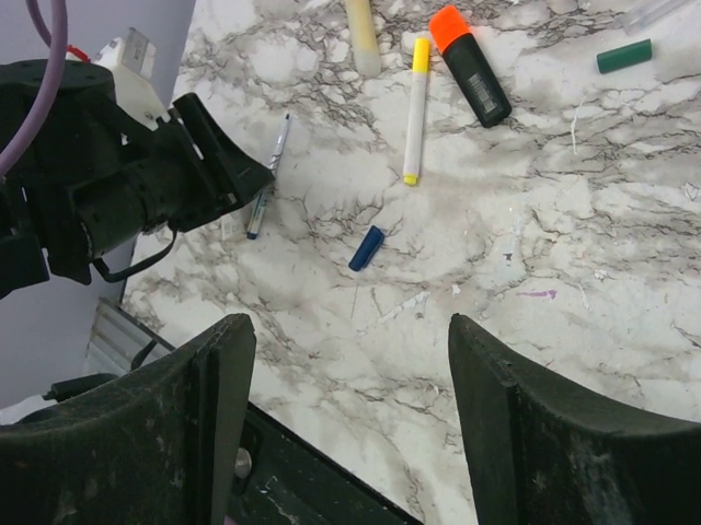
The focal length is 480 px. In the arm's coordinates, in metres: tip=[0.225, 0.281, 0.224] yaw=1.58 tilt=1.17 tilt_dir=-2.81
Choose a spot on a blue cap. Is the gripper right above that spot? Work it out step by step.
Blue cap: pixel (375, 237)
Where the gripper would land: (551, 341)
Offset right in the image: about -0.134 m
Offset up in the image: about 0.090 m
Image right, in the arm's axes = (cos(yaw), sin(yaw)) = (cos(1.58), sin(1.58)) = (-0.009, 1.000)
Image up, in the arm's axes = (-sin(yaw), cos(yaw)) = (-1.000, -0.009)
Move = offset right * image right + offset up * image up = -0.134 * (-0.009, 1.000) + 0.090 * (-1.000, -0.009) = (-0.089, -0.135) m
Target = tip + move = (0.225, 0.281) + (-0.089, -0.135) = (0.136, 0.146) m
Length of the move = sqrt((-0.089)^2 + (-0.135)^2) = 0.162 m
Lined up (within 0.02 m)? 0.162 >= 0.02, so no
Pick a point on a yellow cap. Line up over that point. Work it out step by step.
Yellow cap: pixel (423, 46)
Where the gripper would land: (551, 341)
Offset right in the image: about -0.077 m
Offset up in the image: about 0.241 m
Image right, in the arm's axes = (cos(yaw), sin(yaw)) = (cos(1.58), sin(1.58)) = (-0.009, 1.000)
Image up, in the arm's axes = (-sin(yaw), cos(yaw)) = (-1.000, -0.009)
Move = offset right * image right + offset up * image up = -0.077 * (-0.009, 1.000) + 0.241 * (-1.000, -0.009) = (-0.240, -0.079) m
Target = tip + move = (0.225, 0.281) + (-0.240, -0.079) = (-0.015, 0.202) m
Length of the move = sqrt((-0.240)^2 + (-0.079)^2) = 0.253 m
Lined up before moving (within 0.02 m)? 0.253 >= 0.02, so no
